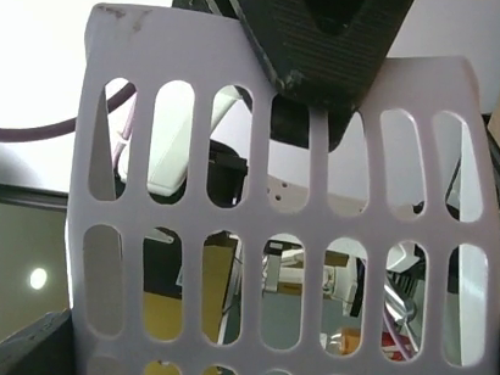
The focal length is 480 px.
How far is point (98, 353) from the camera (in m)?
0.088
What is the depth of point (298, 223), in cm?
8.6
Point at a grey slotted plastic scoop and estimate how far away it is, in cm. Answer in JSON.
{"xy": [145, 45], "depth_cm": 9.2}
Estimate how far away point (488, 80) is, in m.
0.746
